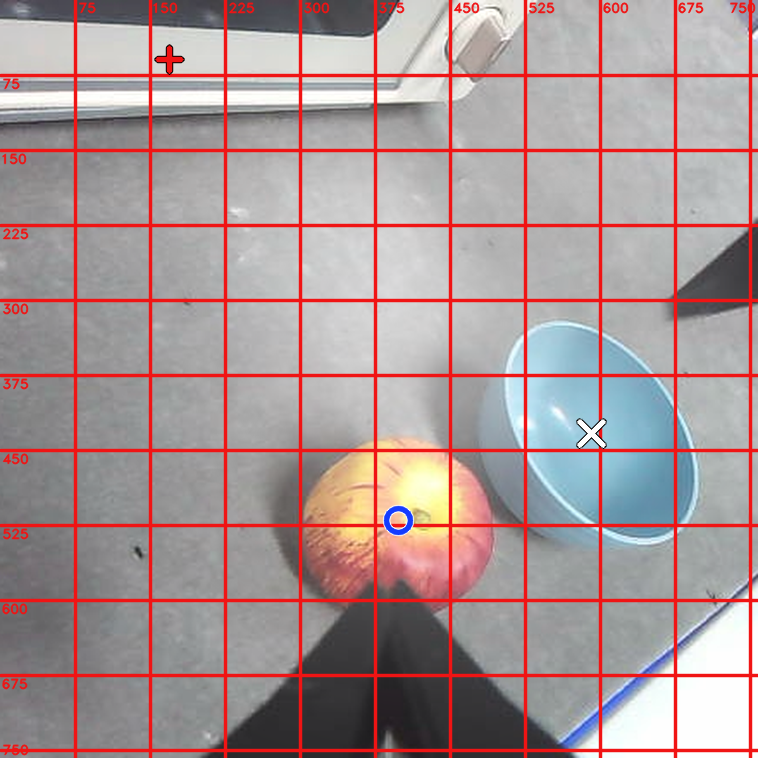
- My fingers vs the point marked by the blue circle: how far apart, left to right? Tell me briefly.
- About 0.3cm right, I think.
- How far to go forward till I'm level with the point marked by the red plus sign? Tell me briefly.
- Looks like 29.3cm.
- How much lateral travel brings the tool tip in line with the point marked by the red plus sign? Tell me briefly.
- It comes to 10.2cm left.
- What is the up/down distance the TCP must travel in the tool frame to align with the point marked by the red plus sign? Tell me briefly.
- The point marked by the red plus sign is 9.8cm up.
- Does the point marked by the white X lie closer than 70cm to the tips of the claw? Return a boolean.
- true
